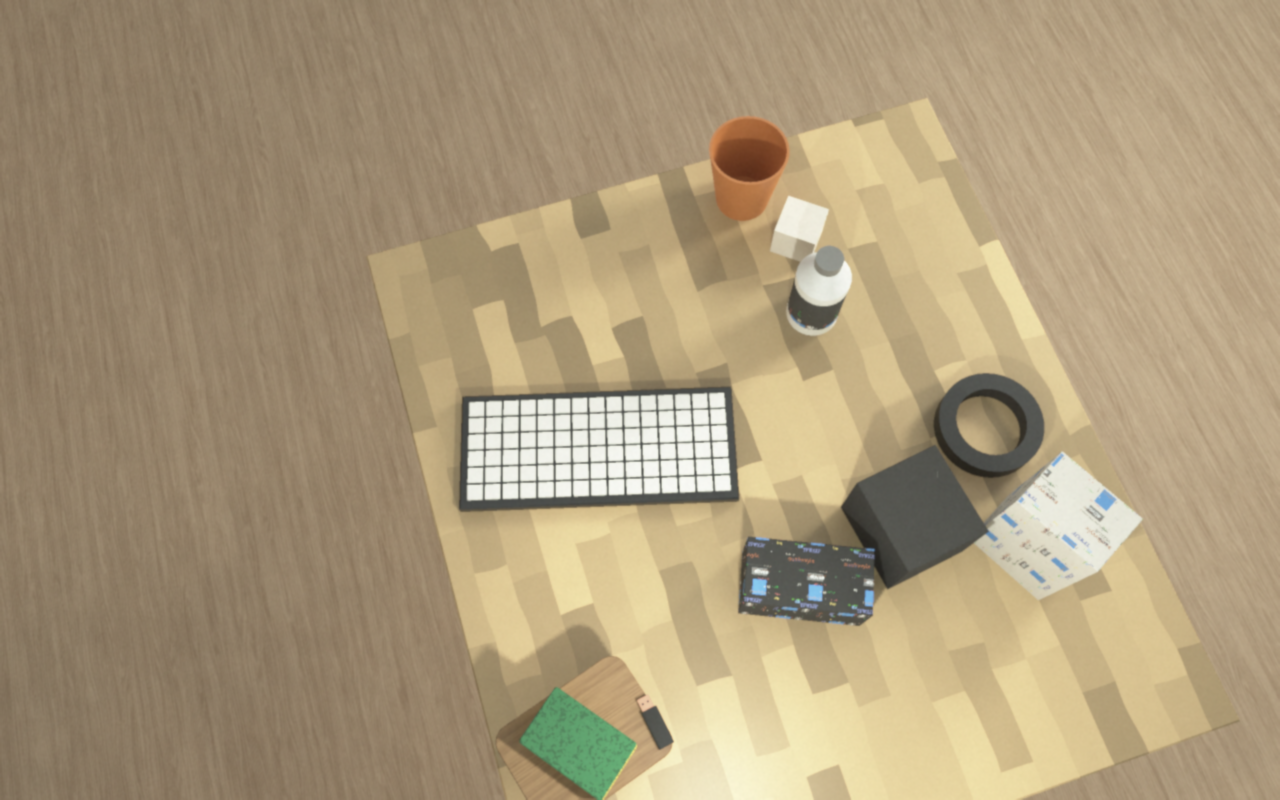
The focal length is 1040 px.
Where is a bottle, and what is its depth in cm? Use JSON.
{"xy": [818, 291], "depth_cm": 109.9}
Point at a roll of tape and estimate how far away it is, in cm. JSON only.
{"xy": [1008, 397], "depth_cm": 114.0}
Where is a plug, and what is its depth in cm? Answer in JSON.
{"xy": [655, 723], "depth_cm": 95.1}
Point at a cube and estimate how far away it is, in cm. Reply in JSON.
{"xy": [798, 229], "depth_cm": 118.2}
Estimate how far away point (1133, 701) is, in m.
1.045
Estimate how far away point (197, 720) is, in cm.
184.9
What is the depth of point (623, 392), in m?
1.152
